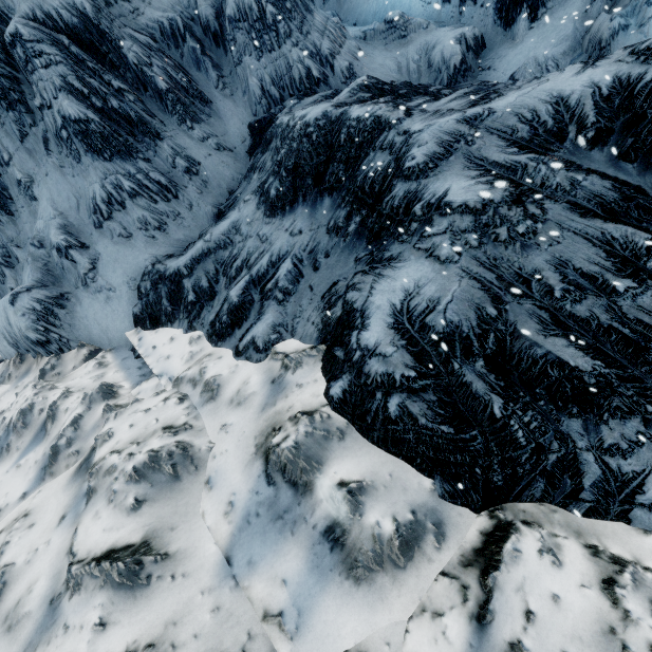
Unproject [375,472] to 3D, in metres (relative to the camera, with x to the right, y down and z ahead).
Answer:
(0.76, 2.23, 5.15)

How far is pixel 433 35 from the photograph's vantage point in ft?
48.6

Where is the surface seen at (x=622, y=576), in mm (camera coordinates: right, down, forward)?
(2875, 2423, 3271)

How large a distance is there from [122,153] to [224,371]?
10504 millimetres

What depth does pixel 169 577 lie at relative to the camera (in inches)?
210

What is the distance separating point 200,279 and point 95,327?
492 centimetres

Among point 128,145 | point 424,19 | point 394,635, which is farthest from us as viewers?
point 424,19

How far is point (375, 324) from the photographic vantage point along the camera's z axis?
5712 millimetres

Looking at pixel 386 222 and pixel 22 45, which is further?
pixel 22 45

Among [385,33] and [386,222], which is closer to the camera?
[386,222]

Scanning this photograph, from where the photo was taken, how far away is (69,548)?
620 centimetres

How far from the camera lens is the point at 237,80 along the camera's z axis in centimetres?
1495

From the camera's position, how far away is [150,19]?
14943mm

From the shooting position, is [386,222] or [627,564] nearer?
[627,564]

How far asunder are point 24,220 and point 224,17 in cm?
1218

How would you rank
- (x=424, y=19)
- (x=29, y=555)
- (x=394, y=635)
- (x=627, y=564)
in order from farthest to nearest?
(x=424, y=19) → (x=29, y=555) → (x=394, y=635) → (x=627, y=564)

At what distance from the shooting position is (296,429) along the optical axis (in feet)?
19.0

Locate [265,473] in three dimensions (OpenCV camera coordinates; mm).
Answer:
(-1042, 2560, 5890)

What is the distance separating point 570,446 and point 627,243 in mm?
3029

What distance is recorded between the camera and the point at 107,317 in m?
12.4

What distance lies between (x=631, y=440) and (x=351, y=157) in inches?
315

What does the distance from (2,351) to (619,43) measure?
77.8 ft

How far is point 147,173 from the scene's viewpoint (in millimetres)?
13305
